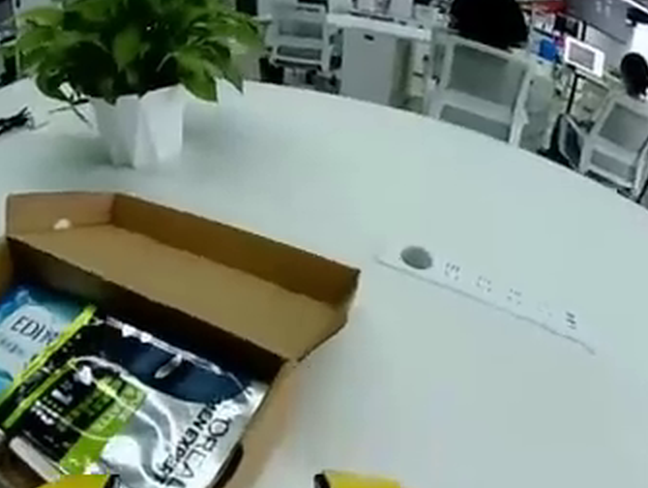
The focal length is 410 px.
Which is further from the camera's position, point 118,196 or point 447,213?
point 447,213

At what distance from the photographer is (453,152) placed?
77.6 centimetres

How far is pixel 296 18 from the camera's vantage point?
291.3cm

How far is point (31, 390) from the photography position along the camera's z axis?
203 mm

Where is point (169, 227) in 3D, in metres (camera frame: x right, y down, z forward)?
(-0.166, -0.020, 0.418)

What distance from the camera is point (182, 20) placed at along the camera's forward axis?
50.2 centimetres

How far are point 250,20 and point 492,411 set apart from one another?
609 millimetres

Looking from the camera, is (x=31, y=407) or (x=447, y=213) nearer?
(x=31, y=407)

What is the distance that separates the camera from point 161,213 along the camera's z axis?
41.8 centimetres

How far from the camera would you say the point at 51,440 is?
0.586ft

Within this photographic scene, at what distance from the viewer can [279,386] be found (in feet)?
0.701

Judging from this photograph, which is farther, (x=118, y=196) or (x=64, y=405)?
(x=118, y=196)

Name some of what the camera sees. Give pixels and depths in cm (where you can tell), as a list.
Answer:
- table (525,440): 29.8 cm
- potted green plant (138,43): 43.3 cm
- open cardboard shoe box (235,479)
- blue soft pack marked EDI (8,337): 25.7 cm
- yellow-green label (103,413): 20.3 cm
- flush socket strip (486,289): 45.0 cm

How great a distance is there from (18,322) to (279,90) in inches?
34.38

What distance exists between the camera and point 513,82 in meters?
1.750

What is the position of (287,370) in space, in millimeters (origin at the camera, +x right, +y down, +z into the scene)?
(-19, 71, 222)

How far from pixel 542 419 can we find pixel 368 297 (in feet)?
0.712

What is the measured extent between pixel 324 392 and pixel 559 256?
43.3cm
